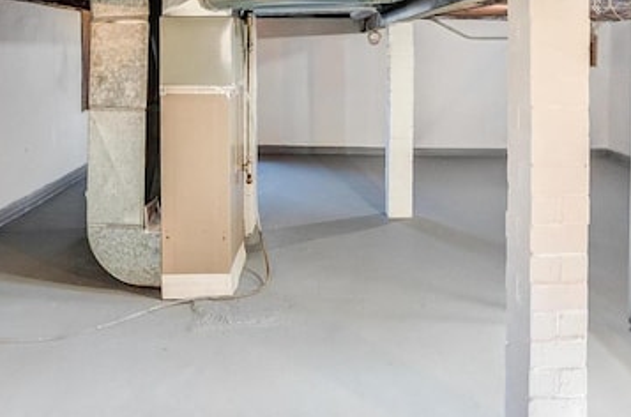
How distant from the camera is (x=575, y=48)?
2.54 meters

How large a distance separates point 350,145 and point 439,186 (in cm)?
280

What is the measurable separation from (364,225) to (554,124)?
14.2 feet

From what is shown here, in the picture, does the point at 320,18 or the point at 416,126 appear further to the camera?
the point at 416,126

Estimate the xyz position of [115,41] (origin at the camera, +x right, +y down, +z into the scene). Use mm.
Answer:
(-1118, -936, 4904)

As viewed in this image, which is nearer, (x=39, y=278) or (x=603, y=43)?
(x=39, y=278)

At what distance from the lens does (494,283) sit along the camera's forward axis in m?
5.08

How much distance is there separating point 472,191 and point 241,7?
14.3 feet

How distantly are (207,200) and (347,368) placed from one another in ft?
5.07

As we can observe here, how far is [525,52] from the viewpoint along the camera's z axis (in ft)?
8.45

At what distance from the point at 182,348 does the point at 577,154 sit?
2.14 m

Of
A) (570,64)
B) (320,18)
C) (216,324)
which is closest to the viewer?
(570,64)

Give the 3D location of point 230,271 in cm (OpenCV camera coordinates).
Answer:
(-48, 35, 492)

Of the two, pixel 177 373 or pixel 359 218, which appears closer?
pixel 177 373

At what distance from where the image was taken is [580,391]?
2.66 m

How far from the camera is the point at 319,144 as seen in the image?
1139 centimetres

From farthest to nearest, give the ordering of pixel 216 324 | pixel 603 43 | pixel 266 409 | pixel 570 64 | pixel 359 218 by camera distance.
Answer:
pixel 603 43 → pixel 359 218 → pixel 216 324 → pixel 266 409 → pixel 570 64

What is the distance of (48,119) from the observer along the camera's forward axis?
8093 millimetres

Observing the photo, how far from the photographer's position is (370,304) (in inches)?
185

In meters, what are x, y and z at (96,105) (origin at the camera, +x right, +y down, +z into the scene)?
(-1.23, -0.58, 4.92)

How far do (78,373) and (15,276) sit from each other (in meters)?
1.86

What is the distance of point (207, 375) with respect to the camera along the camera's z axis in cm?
365

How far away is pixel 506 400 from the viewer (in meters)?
2.89
